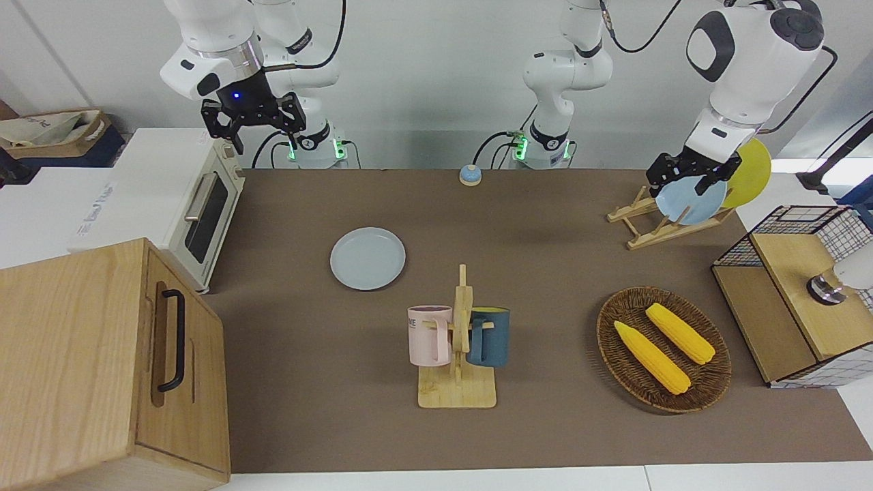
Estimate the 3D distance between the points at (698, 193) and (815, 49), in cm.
32.5
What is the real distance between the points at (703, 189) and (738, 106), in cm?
23.1
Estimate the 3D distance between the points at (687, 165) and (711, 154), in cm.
10.8
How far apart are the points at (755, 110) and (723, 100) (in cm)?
4.4
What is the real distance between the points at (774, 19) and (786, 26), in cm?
1.8
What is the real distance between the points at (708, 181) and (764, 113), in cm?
19.8
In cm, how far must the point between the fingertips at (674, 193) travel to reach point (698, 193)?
4.3
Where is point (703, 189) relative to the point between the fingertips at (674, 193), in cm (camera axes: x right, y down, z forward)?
4.4, -0.5, -2.0
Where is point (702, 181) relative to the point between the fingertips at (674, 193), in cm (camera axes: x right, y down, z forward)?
4.2, -2.2, -1.9
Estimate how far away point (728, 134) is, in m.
0.637
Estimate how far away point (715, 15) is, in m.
0.619
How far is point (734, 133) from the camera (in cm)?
63.5
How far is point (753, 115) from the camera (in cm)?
61.7
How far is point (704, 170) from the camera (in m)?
0.763
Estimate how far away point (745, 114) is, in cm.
61.7
